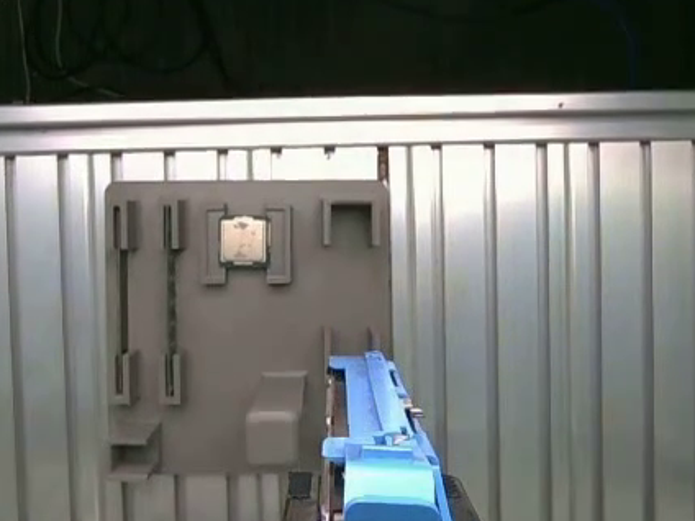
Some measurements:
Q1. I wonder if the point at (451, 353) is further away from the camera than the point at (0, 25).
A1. No

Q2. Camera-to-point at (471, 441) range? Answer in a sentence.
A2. From the lens, the point at (471, 441) is about 49.2 centimetres away.

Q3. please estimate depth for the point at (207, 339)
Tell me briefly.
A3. The depth of the point at (207, 339) is 47.5 centimetres.

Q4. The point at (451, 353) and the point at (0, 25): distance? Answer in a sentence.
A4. The straight-line distance between the point at (451, 353) and the point at (0, 25) is 123.3 centimetres.

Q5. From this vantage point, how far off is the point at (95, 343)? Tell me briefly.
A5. The depth of the point at (95, 343) is 48.1 centimetres.

